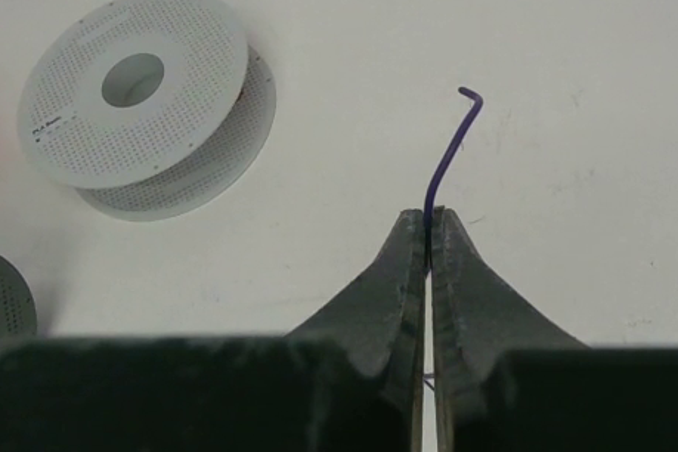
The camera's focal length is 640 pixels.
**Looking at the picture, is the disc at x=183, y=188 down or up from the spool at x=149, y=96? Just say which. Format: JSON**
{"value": "down"}

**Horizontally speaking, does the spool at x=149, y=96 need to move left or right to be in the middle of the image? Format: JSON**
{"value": "right"}

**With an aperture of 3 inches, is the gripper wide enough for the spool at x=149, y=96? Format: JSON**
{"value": false}

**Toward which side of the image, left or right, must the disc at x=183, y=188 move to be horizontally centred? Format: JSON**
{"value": "right"}

